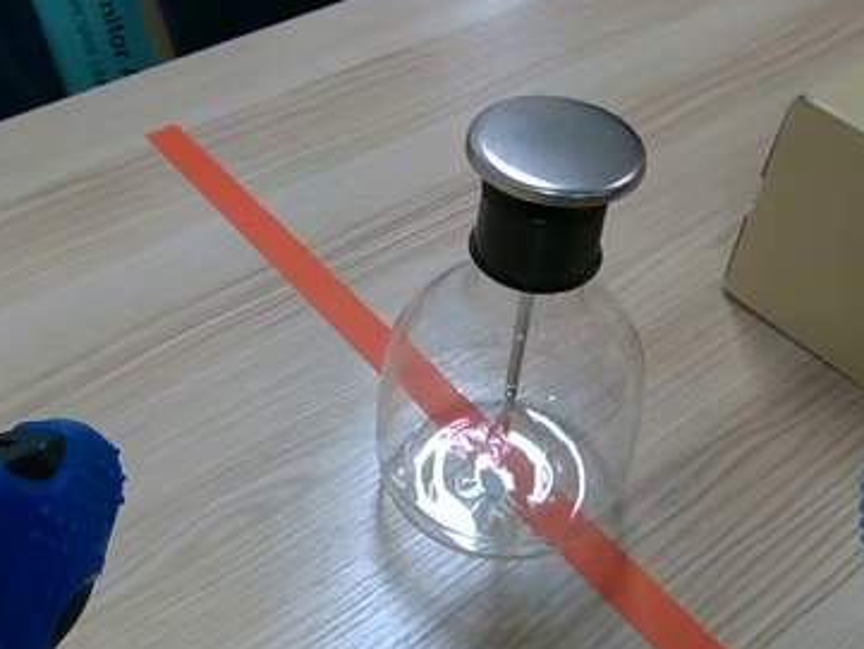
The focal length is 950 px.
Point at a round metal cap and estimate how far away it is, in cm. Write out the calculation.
Location: (546, 149)
Opposite edges: (467, 150), (645, 150)
Apparent size = 645 - 467 = 178 px
Actual size ≈ 4.8 cm
Depth = focal length × actual size / apparent size = 950 × 4.8 / 178 = 25.6 cm
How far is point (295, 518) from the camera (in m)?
0.361
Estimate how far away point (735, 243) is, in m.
0.427
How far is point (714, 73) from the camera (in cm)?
57.1
